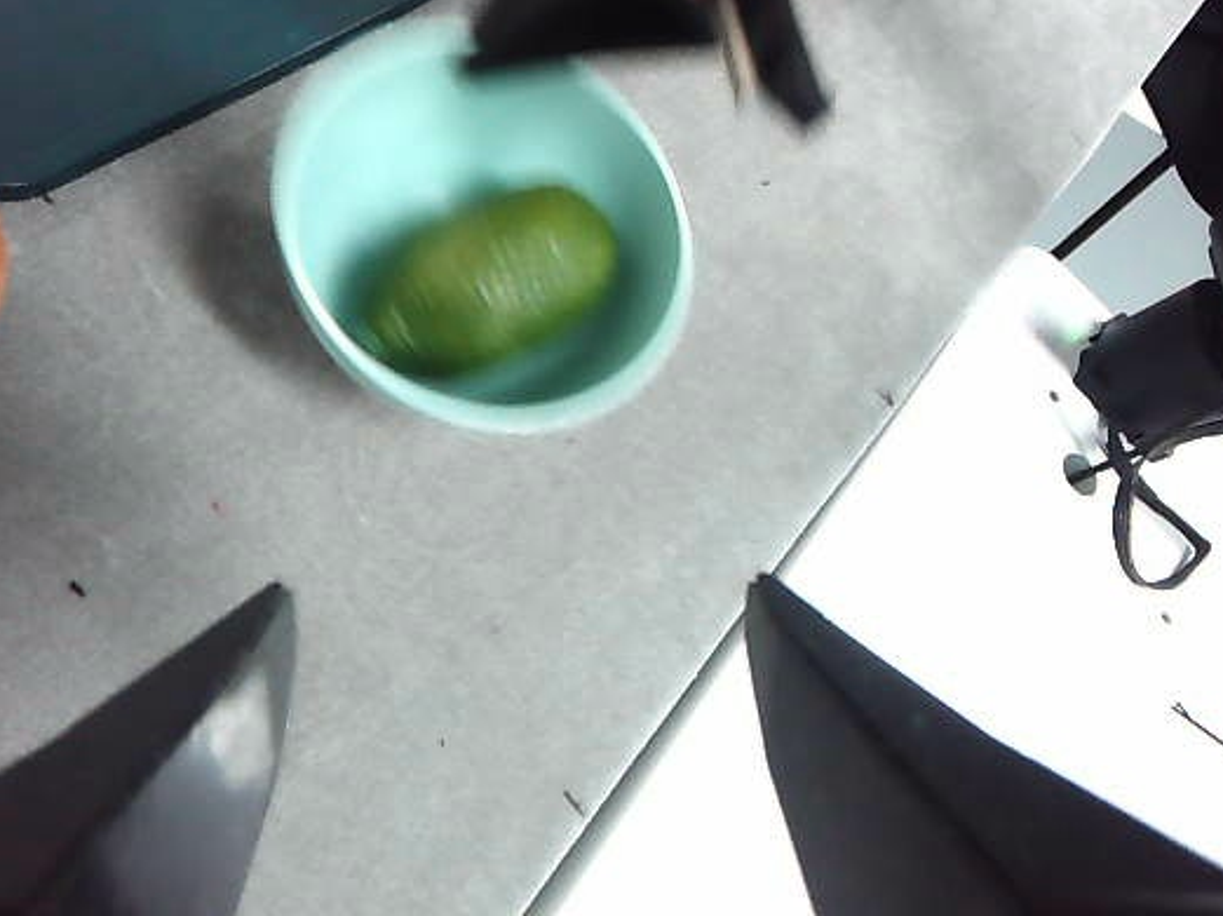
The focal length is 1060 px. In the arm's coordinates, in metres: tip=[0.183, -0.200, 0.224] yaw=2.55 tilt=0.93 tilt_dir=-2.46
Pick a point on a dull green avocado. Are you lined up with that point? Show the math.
Dull green avocado: at (494, 280)
Going straight down, the gripper lands at: (256, 812)
Gap right in the picture ≈ 0.048 m
Gap up in the picture ≈ 0.153 m
Picture right, in the arm's axes = (cos(yaw), sin(yaw)) = (cos(2.55), sin(2.55)) = (-0.830, 0.558)
Picture up, in the arm's axes = (-sin(yaw), cos(yaw)) = (-0.558, -0.830)
Move = gap right × picture right + gap up × picture up = 0.048 × (-0.830, 0.558) + 0.153 × (-0.558, -0.830) = (-0.125, -0.100) m
Goal = tip + move = (0.183, -0.200) + (-0.125, -0.100) = (0.058, -0.300) m
Distance to move = √((-0.125)² + (-0.100)²) = 0.160 m
Lined up (within 0.02 m)? 0.160 ≥ 0.02, so no
